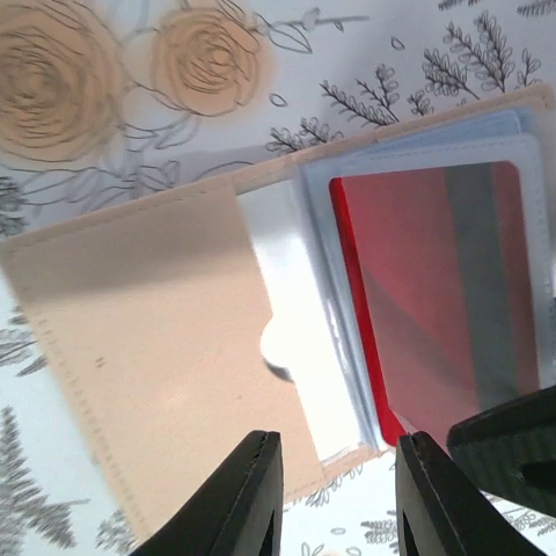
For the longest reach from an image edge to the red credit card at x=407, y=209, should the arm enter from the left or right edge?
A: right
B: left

B: left

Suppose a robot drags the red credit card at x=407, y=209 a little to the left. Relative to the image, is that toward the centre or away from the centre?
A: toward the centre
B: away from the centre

A: toward the centre

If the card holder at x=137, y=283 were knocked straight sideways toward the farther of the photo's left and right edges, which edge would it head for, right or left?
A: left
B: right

B: right

